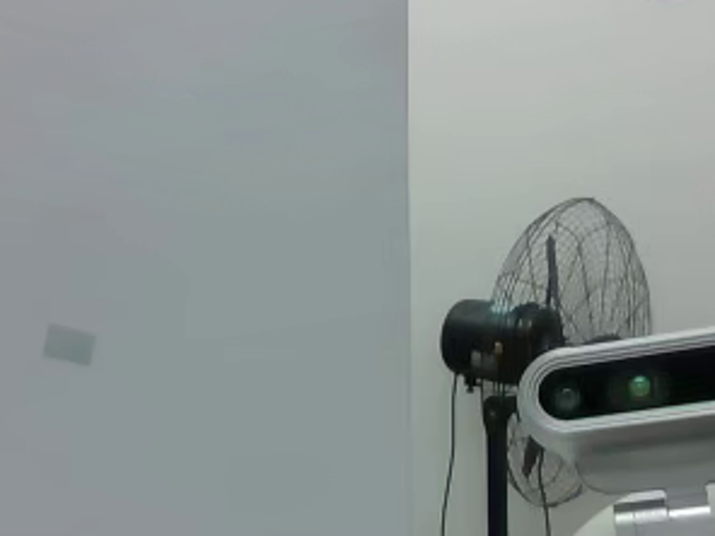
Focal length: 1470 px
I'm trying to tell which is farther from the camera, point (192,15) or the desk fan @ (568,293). The desk fan @ (568,293)
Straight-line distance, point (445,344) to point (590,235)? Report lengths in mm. 315 mm
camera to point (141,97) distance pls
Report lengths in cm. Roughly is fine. 88 cm
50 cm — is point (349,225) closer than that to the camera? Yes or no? No
